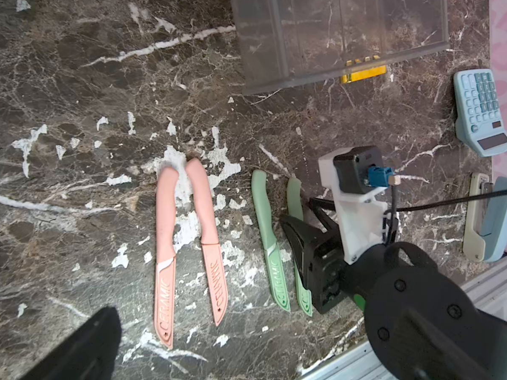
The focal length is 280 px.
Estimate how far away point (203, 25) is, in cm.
29.6
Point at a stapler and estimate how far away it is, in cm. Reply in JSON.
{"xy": [489, 215], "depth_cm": 51.5}
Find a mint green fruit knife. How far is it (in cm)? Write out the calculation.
Pixel: (258, 178)
Edges: (256, 169), (281, 307)
Span in pixels = sqrt((281 - 256)^2 + (307 - 169)^2) = 140 px
True span ≈ 16.3 cm
Distance = focal length * true span / span in pixels = 280 * 16.3 / 140 = 32.6 cm
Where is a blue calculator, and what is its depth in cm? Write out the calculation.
Pixel: (480, 129)
Edges: (463, 70), (491, 155)
Span in pixels = sqrt((491 - 463)^2 + (155 - 70)^2) = 89 px
True span ≈ 14.8 cm
Distance = focal length * true span / span in pixels = 280 * 14.8 / 89 = 46.6 cm
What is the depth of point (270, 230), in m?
0.334
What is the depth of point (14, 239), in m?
0.230
